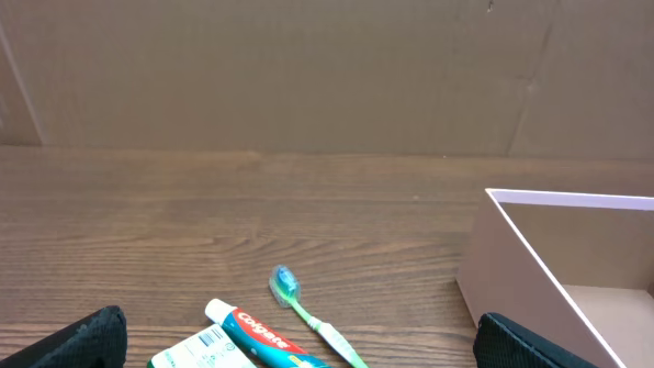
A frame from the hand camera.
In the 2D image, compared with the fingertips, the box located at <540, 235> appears higher.
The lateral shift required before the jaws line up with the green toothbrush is 16 millimetres to the left.
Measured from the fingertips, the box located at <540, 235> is 315 millimetres away.
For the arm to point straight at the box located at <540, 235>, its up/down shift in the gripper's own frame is 100 millimetres down.
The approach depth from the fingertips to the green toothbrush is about 183 millimetres.
